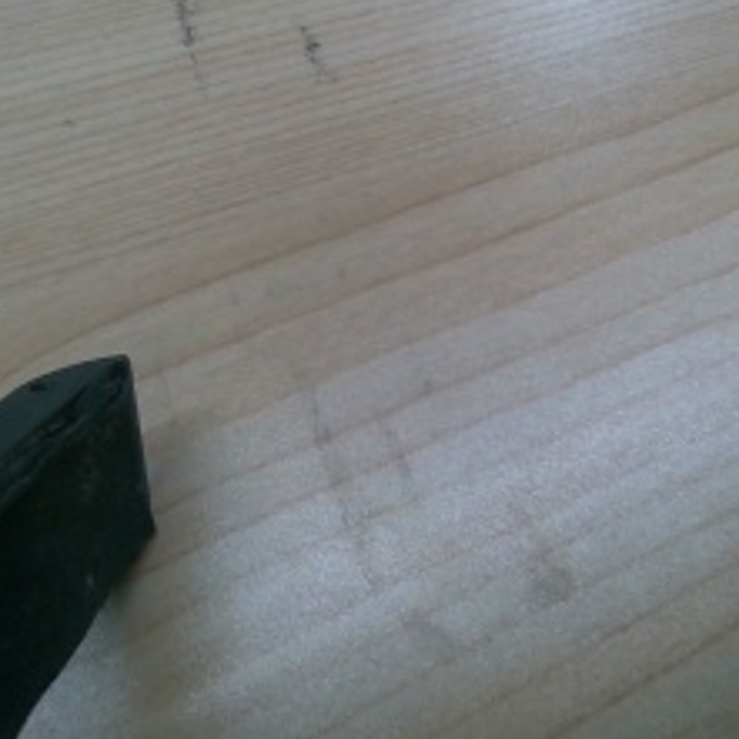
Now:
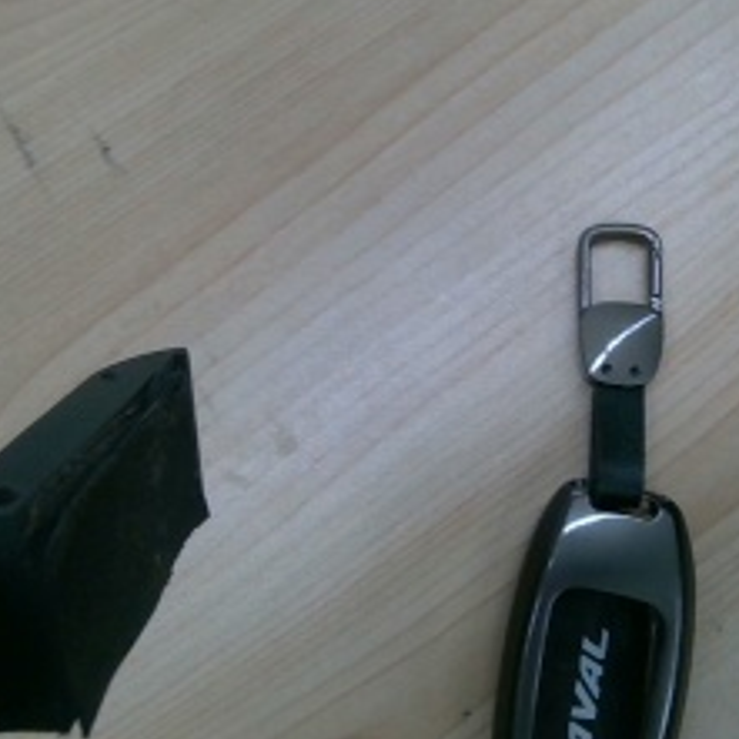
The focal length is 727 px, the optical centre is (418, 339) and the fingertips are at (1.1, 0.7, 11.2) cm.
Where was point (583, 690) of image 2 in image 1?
out of view
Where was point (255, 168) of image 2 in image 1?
[550, 116]
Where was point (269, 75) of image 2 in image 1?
[585, 9]
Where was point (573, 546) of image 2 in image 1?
out of view
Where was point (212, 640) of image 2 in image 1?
out of view
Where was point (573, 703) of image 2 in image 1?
out of view
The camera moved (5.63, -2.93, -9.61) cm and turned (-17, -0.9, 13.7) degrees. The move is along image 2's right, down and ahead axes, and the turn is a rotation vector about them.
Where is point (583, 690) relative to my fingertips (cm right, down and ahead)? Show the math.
In image 1: out of view, so can't triangulate
Estimated depth ≈ 15.9 cm
Right of the camera = (x - centre x) · depth / focal length = (583 - 418) · 15.9 / 727 = 3.6 cm
Down from the camera = (y - centre y) · depth / focal length = (690 - 339) · 15.9 / 727 = 7.7 cm
From the fingertips = (right, down, depth) - fingertips = (3.6, 7.7, 15.9) - (1.1, 0.7, 11.2) = (2.5, 7.0, 4.7) cm
Between the fingers? no
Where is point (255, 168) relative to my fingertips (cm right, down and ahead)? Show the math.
In image 1: (550, 116)
Lens distortion: small
Without the rotation = (550, 116) rotated by (17, 0.9, -13.7) degrees = (489, -184)
Shift in y = -184 - 168 = -352 px
Pixels from centre = -184 - 339 = -523 px
Depth = (focal length · move down - pixels from centre · move ahead) / shift = (727 · (-2.93) - (-523) · (-9.61)) / (-352) = (-2130.11 - 5026.03) / (-352) = -7156.14 / (-352) = 20.3 cm
Right of the camera = (x - centre x) · depth / focal length = (255 - 418) · 20.3 / 727 = -4.6 cm
Down from the camera = (y - centre y) · depth / focal length = (168 - 339) · 20.3 / 727 = -4.8 cm
From the fingertips = (right, down, depth) - fingertips = (-4.6, -4.8, 20.3) - (1.1, 0.7, 11.2) = (-5.7, -5.5, 9.1) cm
Between the fingers? no
